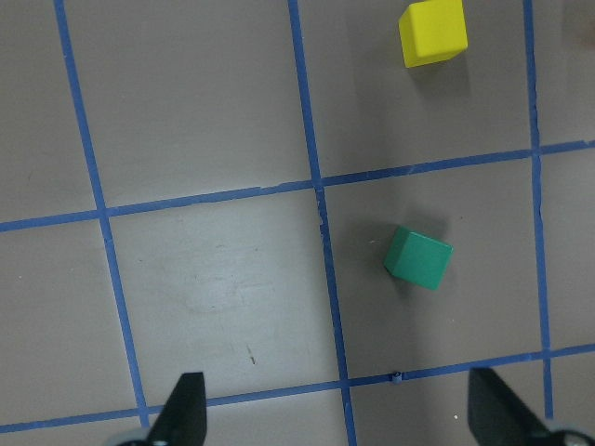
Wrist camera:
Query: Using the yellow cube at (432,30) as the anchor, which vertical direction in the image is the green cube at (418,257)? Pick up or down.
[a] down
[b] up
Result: [a]
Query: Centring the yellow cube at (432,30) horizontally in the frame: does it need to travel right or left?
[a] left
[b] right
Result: [a]
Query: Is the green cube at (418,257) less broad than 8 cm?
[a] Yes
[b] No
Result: [a]
